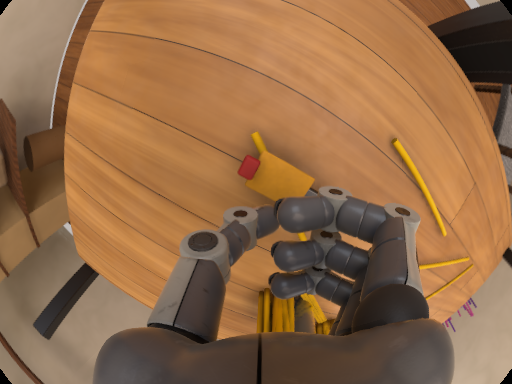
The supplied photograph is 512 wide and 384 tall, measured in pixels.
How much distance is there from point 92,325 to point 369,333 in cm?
227.8

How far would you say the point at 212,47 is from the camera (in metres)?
0.164

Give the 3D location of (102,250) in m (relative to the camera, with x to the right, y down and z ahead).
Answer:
(-0.375, 0.143, 0.334)

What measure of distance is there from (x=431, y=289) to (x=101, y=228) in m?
0.817

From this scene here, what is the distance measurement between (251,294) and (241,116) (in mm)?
299

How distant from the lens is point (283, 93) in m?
0.180

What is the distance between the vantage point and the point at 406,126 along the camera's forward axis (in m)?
0.172

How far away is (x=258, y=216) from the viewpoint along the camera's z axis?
0.452ft

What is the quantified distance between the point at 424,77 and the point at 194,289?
31.9 cm

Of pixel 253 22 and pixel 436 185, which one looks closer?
pixel 253 22

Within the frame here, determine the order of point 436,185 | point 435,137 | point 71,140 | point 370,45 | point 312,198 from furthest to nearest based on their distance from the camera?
point 71,140
point 436,185
point 435,137
point 370,45
point 312,198

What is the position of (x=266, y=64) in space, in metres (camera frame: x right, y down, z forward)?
(0.011, -0.137, 0.169)

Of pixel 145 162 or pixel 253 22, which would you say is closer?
pixel 253 22

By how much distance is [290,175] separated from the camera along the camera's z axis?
18.1cm

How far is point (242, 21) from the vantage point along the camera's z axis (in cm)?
14.8

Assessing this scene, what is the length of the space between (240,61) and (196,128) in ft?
0.304

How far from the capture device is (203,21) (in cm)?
14.9

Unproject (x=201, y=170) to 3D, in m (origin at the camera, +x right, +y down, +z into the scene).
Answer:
(-0.068, -0.027, 0.225)

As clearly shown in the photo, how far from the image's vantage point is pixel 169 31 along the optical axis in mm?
154

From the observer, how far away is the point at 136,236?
0.951 ft

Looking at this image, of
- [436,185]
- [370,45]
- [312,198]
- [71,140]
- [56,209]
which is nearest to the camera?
[312,198]

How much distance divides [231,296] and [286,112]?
0.329 m

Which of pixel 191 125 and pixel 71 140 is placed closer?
pixel 191 125
